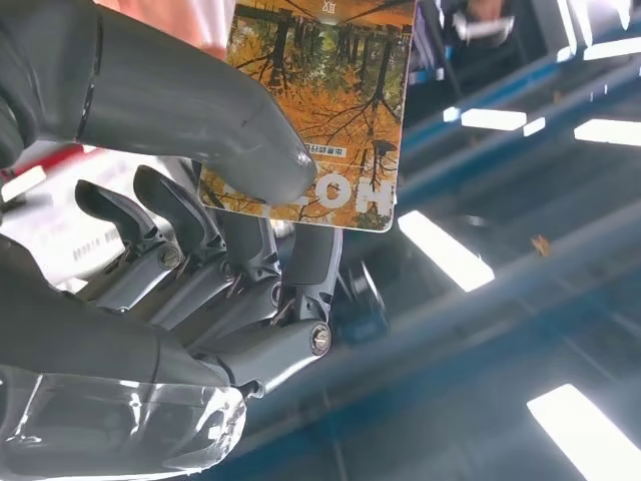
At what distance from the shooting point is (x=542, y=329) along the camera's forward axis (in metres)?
2.294

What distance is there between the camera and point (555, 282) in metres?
2.435

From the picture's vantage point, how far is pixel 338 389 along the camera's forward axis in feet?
8.280

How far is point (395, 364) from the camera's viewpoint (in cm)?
248.0

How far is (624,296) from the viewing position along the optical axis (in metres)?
2.246

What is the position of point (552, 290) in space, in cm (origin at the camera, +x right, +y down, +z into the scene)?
(126.1, 27.2, 241.0)

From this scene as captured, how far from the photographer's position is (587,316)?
2251 millimetres

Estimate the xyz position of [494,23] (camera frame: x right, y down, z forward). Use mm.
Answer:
(752, -942, 1918)

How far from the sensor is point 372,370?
2.521m

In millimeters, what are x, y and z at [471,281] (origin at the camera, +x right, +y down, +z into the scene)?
(840, 229, 2459)

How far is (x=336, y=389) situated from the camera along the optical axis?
2.528m

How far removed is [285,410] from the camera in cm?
256.7

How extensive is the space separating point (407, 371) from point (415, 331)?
233mm
